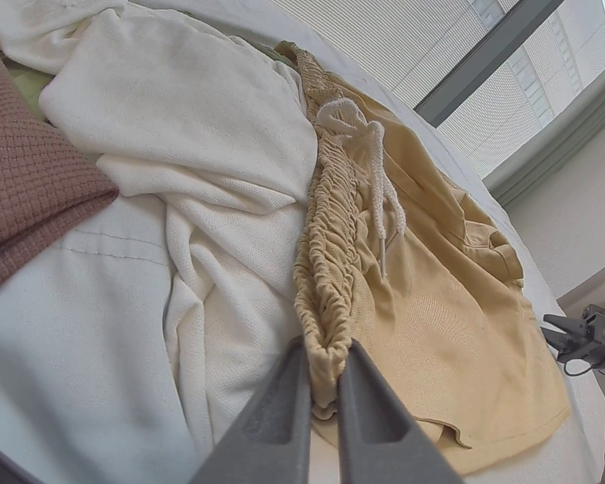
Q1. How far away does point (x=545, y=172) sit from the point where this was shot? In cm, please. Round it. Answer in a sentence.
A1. Point (x=545, y=172) lies at roughly 146cm from the camera.

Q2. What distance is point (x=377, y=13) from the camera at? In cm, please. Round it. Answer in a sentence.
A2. Point (x=377, y=13) has a depth from the camera of 87cm.

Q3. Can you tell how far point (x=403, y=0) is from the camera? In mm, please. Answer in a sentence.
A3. From where the picture was taken, point (x=403, y=0) is about 824mm away.

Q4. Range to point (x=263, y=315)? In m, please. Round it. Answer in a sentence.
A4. The camera sees point (x=263, y=315) at a depth of 0.08m.

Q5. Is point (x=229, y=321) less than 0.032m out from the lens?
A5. no

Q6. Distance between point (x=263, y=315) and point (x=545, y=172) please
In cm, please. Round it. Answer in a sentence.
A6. Measured point to point, point (x=263, y=315) and point (x=545, y=172) are 226cm apart.

